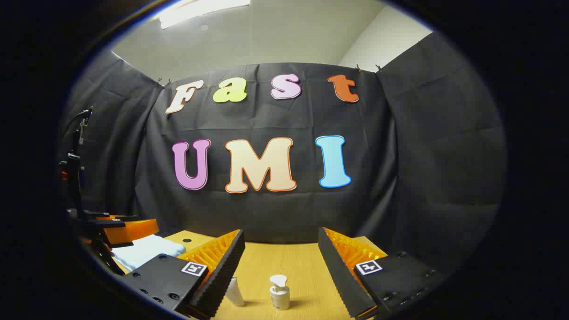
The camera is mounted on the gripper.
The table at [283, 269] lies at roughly 48.5 cm from the camera.
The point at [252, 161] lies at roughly 84.4 cm from the camera.
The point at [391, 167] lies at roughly 80.5 cm from the camera.
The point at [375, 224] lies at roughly 75.5 cm from the camera.
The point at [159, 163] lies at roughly 84.6 cm from the camera.
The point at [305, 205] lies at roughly 77.1 cm from the camera.
